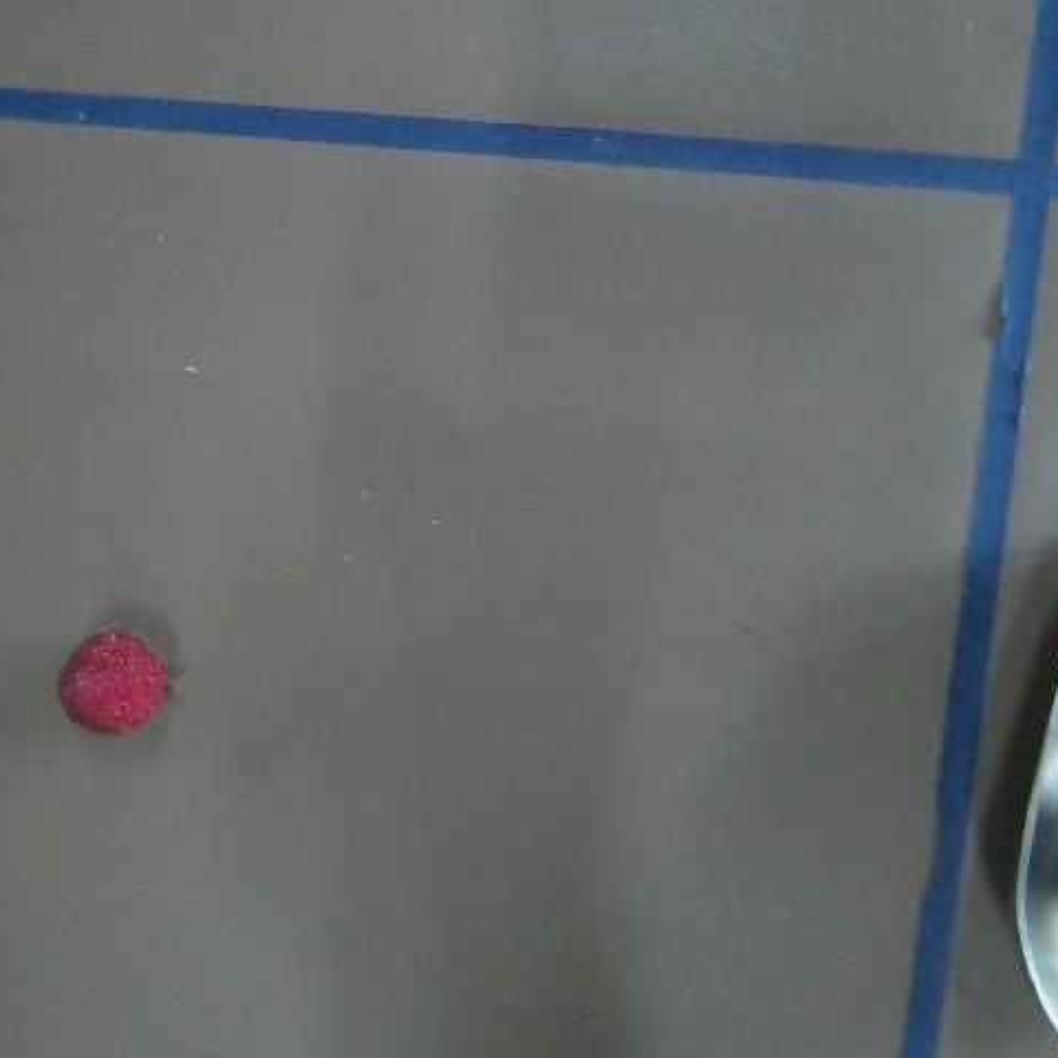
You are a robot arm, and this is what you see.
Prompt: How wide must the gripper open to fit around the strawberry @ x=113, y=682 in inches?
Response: It's about 1.2 in across.

